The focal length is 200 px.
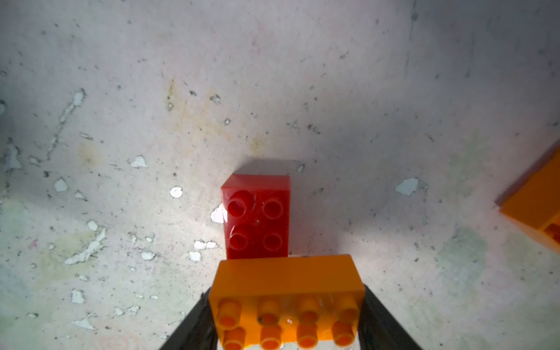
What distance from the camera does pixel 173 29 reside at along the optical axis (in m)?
0.089

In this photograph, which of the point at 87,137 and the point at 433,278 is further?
the point at 433,278

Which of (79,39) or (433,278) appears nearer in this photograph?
(79,39)

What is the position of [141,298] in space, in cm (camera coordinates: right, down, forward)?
(-9.7, 7.6, 13.6)

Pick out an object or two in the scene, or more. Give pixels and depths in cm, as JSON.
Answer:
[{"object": "glossy studded orange brick", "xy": [288, 280], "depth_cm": 8.2}, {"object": "red brick", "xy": [257, 218], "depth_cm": 8.9}]

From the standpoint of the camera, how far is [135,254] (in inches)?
4.92

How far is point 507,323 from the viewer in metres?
0.140

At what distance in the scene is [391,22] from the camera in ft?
0.287

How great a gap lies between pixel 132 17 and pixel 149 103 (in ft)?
0.111

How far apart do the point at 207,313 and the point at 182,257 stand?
2.31 inches

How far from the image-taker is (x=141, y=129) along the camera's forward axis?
4.04 inches

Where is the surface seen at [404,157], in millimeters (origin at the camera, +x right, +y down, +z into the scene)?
(65, -11, 105)

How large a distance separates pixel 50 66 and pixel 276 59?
0.358ft

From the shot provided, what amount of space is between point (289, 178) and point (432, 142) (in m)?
0.077

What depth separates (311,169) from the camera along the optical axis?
0.107m

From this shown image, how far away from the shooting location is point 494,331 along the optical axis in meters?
0.142

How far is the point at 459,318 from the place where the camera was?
138mm

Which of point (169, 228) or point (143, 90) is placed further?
point (169, 228)
